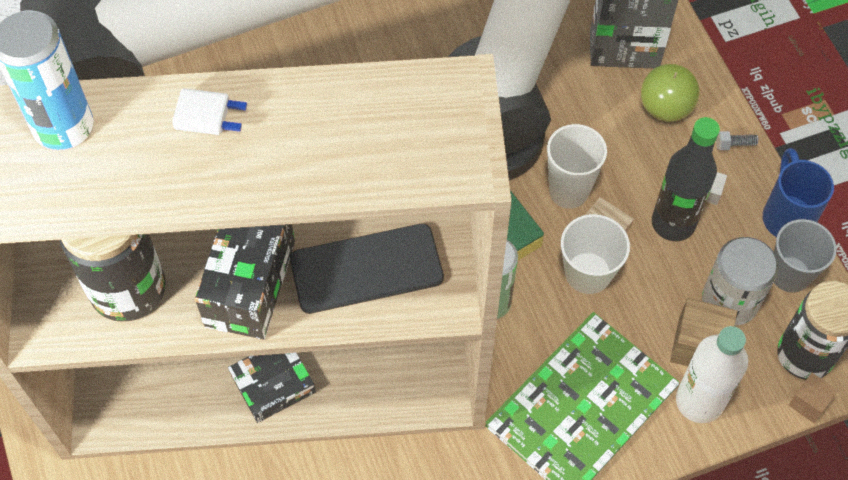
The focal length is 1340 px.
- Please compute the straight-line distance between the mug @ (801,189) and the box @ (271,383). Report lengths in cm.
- 74cm
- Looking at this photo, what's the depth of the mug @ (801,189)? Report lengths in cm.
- 176cm
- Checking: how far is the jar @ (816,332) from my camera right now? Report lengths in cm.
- 156cm
